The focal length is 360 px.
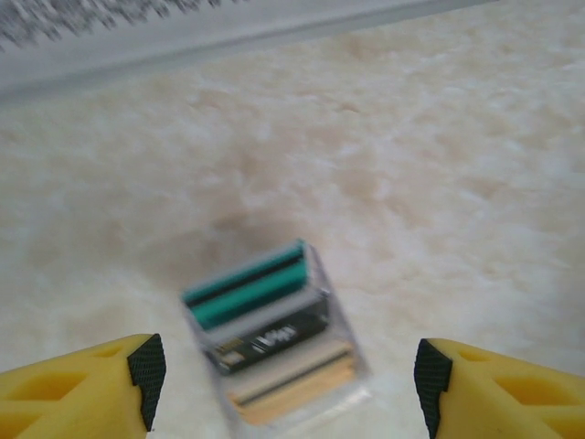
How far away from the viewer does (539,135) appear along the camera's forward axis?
389mm

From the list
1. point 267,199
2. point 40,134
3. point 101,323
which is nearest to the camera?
point 101,323

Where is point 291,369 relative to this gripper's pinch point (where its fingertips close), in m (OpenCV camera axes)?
(0.002, 0.065, 0.149)

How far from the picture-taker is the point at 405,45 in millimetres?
441

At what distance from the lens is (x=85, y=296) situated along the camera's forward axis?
31.3 centimetres

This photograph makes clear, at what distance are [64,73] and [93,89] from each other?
0.044 m

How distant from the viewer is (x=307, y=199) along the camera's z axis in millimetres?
354

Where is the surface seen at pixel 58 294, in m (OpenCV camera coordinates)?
(-0.201, 0.063, 0.314)

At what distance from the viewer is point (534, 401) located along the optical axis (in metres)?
0.071

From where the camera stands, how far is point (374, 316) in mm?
310

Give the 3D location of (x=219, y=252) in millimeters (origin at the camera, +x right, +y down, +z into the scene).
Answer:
(-61, 28, 331)

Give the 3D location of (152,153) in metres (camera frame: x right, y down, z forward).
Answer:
(-0.140, -0.072, 0.373)

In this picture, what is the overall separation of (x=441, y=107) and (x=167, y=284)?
0.346 metres

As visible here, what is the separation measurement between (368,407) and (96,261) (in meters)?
0.267

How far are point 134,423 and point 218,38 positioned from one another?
0.449 metres

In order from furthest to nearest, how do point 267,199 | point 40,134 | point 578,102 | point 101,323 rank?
point 578,102 > point 40,134 > point 267,199 > point 101,323

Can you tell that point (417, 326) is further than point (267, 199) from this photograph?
No

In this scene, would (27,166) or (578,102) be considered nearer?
(27,166)

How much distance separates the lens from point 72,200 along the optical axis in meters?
0.351

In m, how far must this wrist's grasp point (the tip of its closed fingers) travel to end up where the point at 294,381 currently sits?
0.172

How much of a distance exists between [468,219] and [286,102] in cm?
22.7

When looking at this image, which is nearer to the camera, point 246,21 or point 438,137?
point 438,137

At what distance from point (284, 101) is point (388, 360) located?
28.4cm

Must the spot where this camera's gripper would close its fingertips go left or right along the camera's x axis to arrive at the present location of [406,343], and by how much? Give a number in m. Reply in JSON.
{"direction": "right", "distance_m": 0.100}

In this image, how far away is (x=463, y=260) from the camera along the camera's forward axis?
13.03 inches

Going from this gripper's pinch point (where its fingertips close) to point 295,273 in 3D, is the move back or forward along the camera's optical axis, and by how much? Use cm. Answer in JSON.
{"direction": "forward", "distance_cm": 17.0}

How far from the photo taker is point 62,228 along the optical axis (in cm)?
33.9
